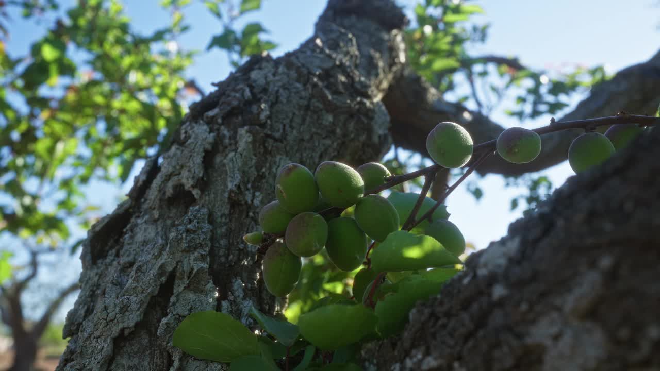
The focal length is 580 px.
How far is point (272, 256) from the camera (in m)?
0.367
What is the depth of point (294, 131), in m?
0.586
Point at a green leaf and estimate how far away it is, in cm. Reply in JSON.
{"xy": [214, 337], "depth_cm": 34.2}
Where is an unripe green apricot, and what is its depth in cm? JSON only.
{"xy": [346, 243], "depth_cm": 37.1}
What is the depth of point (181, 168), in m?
0.523
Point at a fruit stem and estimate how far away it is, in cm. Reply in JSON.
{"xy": [450, 190], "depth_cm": 39.3}
